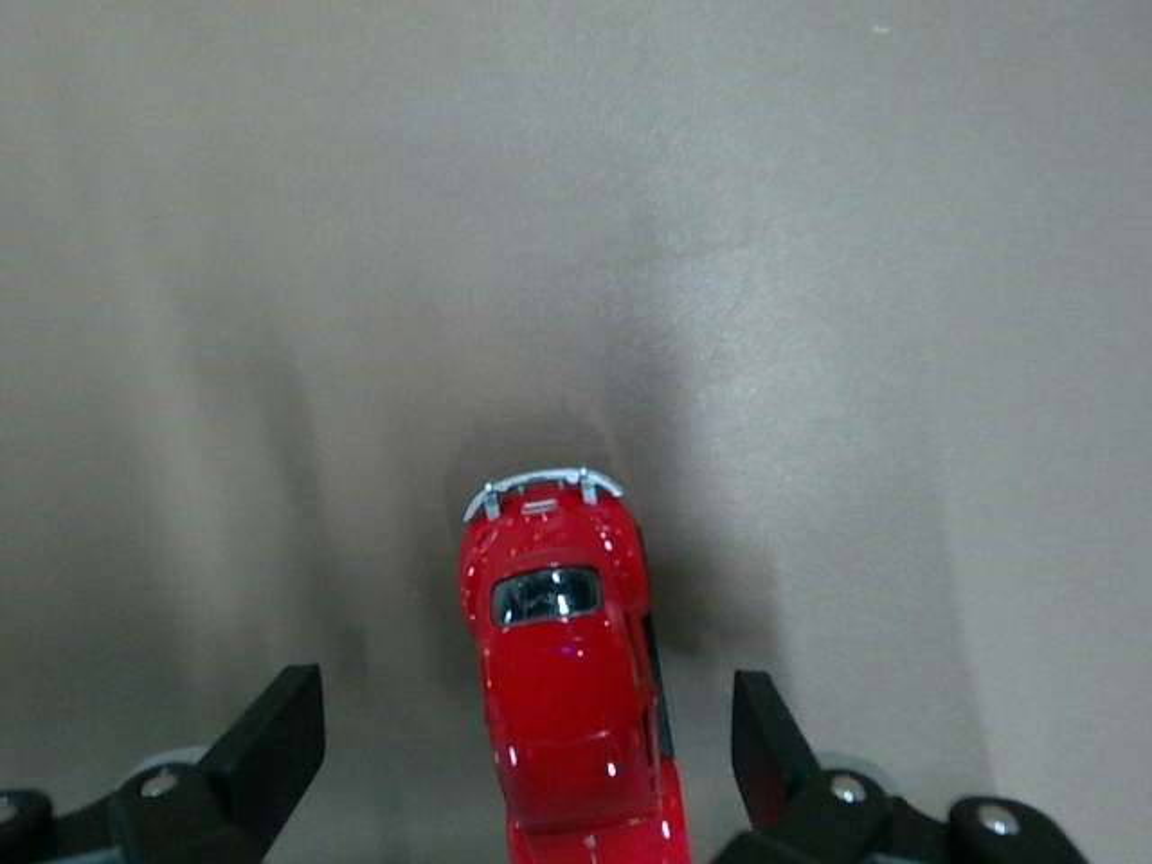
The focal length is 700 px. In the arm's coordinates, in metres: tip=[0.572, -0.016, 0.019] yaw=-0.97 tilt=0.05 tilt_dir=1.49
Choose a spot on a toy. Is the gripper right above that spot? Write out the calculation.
Toy: at (567, 692)
Spot straight below the gripper: (534, 688)
Gap right in the picture ≈ 0.010 m
Gap up in the picture ≈ 0.010 m
Picture right, in the arm's axes = (cos(yaw), sin(yaw)) = (cos(-0.97), sin(-0.97)) = (0.565, -0.825)
Picture up, in the arm's axes = (-sin(yaw), cos(yaw)) = (0.825, 0.565)
Move = gap right · picture right + gap up · picture up = 0.010 · (0.565, -0.825) + 0.010 · (0.825, 0.565) = (0.014, -0.003) m
Goal = tip + move = (0.572, -0.016) + (0.014, -0.003) = (0.586, -0.019) m
Length of the move = √(0.014² + (-0.003)²) = 0.014 m
Lined up (within 0.02 m)? 0.014 < 0.02, so yes
